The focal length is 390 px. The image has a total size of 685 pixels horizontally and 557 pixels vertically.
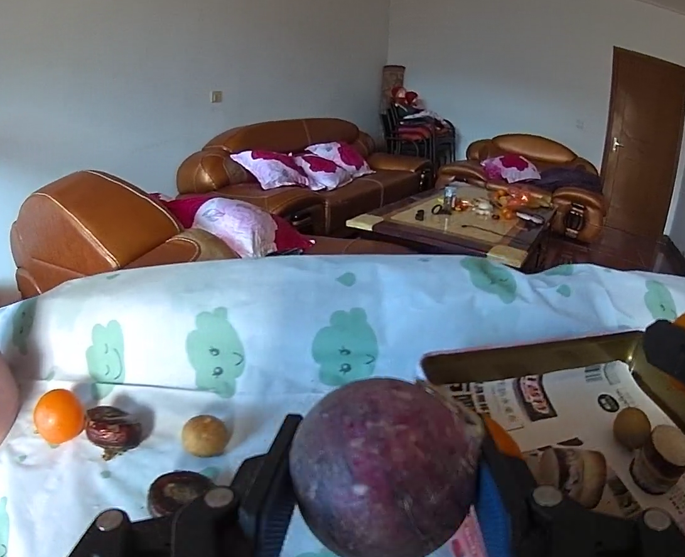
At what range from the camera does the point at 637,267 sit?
2.651 metres

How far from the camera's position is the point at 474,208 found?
1.937 m

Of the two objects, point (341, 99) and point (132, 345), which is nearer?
point (132, 345)

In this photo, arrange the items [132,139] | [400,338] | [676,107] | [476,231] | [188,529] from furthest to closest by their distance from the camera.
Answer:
[676,107], [132,139], [476,231], [400,338], [188,529]

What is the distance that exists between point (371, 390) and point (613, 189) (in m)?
4.596

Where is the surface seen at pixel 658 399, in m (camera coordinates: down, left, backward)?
(0.087, -0.246, -0.212)

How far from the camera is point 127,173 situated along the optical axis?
6.929ft

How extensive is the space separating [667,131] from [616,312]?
4521 mm

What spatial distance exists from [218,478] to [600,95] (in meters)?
4.623

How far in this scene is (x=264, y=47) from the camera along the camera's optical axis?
2.729 meters

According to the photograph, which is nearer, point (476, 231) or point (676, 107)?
point (476, 231)

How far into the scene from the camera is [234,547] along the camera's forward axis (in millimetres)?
63

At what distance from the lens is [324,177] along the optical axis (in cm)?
259.5

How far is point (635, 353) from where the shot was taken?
240 millimetres

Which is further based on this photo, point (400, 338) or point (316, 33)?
point (316, 33)

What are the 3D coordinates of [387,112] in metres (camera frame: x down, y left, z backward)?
(-1.866, -0.459, -3.983)

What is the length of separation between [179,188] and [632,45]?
4.623 m

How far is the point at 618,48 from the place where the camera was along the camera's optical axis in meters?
2.824

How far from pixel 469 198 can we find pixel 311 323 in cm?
201.8

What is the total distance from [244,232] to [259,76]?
218.4 centimetres

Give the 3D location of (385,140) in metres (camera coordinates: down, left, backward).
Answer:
(-1.602, -0.467, -4.236)

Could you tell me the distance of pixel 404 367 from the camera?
0.254m

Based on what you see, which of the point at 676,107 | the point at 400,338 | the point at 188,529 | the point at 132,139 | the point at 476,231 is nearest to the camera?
the point at 188,529
